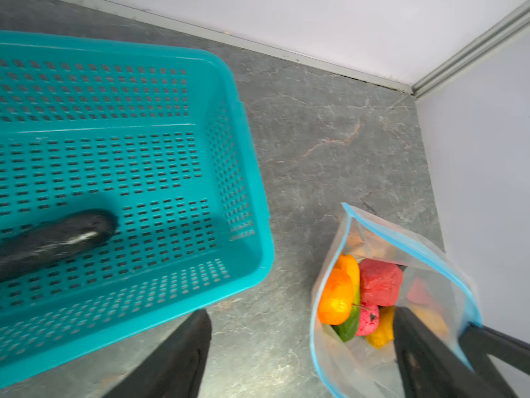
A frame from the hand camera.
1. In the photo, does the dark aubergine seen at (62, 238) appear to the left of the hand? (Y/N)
Y.
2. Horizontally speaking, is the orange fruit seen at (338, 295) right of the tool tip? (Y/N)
Y.
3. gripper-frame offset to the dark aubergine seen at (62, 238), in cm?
24.3 left, 5.3 down, 13.1 forward
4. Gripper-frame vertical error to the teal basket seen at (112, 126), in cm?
3.2 up
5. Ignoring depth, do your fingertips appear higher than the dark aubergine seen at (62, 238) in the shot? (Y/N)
N.
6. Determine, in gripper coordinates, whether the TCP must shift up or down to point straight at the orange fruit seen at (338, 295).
down
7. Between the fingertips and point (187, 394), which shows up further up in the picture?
The fingertips.
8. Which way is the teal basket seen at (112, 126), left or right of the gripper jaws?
left
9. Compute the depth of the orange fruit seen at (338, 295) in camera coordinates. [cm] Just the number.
25.2
